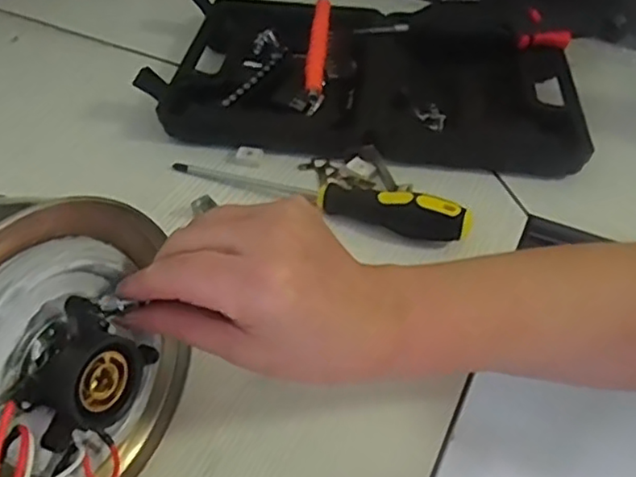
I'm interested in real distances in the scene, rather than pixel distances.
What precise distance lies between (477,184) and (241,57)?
10.01 inches

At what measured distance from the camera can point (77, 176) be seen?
49.0 cm

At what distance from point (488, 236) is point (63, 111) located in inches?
14.34

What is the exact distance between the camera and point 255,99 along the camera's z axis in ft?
1.709

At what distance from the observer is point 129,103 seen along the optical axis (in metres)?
0.547

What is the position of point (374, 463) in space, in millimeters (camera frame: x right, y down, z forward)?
(29, 114, 321)

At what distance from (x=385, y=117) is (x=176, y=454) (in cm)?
32.0

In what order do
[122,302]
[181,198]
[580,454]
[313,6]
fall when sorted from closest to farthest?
[122,302] < [181,198] < [313,6] < [580,454]

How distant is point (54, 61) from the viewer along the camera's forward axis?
1.936 ft

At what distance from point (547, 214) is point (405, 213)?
0.373ft

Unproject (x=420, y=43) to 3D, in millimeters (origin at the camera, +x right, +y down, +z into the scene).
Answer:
(95, -182, 584)

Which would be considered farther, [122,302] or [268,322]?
[122,302]

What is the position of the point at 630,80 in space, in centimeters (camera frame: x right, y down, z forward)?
(29.6, -15.0, 58.9)

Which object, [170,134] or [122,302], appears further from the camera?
[170,134]

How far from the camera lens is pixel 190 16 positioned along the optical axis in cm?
65.4

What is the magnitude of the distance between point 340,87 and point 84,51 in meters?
0.248

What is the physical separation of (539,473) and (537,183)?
0.413 metres

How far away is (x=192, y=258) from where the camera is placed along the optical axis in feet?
0.837

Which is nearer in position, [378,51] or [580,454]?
[378,51]

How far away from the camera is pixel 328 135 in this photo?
51.0cm

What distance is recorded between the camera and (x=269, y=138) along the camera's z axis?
51.2cm

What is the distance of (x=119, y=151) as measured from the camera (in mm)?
511

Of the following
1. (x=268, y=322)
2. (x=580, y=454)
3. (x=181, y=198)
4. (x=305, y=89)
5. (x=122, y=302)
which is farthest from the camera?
(x=580, y=454)
